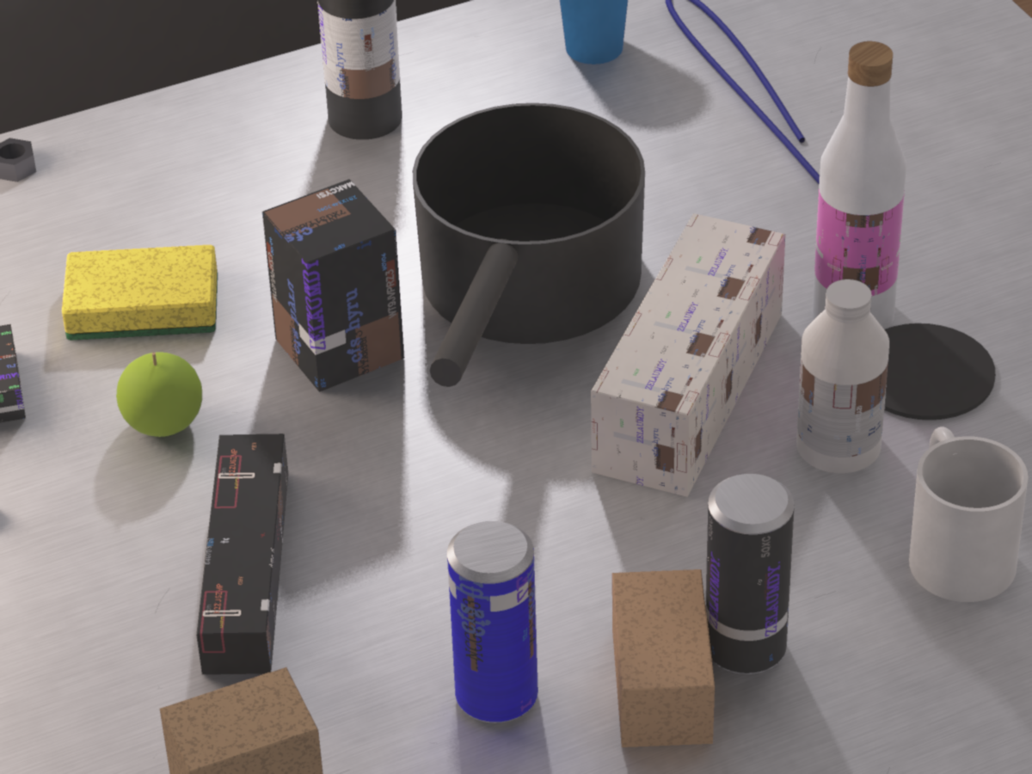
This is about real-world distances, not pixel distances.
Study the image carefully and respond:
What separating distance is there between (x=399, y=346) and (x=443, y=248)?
0.077m

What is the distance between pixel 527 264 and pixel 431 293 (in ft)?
0.351

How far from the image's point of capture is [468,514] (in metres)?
1.964

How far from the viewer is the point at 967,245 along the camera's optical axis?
7.117 ft

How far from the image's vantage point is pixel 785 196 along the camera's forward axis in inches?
87.39

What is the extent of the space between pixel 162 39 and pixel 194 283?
0.464m

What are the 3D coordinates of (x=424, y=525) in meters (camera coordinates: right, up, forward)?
(-0.062, -0.094, 1.958)

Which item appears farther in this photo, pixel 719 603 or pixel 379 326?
pixel 379 326

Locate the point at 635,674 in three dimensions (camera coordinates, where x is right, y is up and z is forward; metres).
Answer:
(0.074, -0.178, 1.776)

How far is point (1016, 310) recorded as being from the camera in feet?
6.927

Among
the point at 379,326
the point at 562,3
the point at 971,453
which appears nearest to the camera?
the point at 971,453

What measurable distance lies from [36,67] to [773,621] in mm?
970

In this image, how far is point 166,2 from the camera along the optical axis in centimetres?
249.1

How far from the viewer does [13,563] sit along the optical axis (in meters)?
1.940

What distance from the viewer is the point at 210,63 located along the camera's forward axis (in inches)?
100.40

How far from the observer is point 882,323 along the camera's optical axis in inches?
82.26

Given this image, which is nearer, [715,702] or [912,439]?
[715,702]
